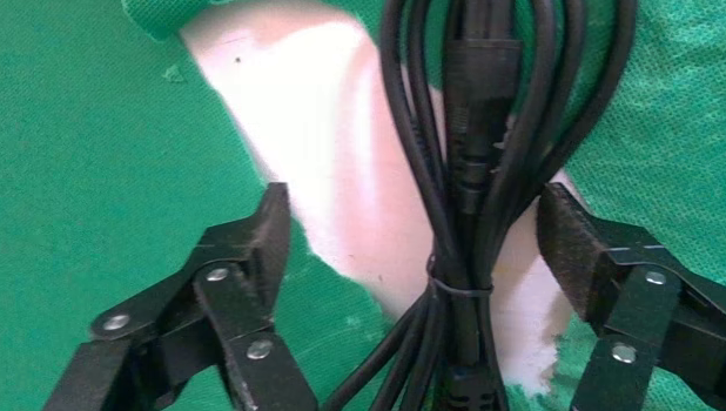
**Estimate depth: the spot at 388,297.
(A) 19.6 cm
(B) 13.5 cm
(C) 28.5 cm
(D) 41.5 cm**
A

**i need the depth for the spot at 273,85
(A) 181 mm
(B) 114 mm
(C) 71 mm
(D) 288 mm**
A

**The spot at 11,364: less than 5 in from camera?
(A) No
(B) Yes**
A

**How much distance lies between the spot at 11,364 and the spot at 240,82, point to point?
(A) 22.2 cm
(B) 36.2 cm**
A

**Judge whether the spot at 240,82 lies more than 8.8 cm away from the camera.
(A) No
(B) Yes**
B

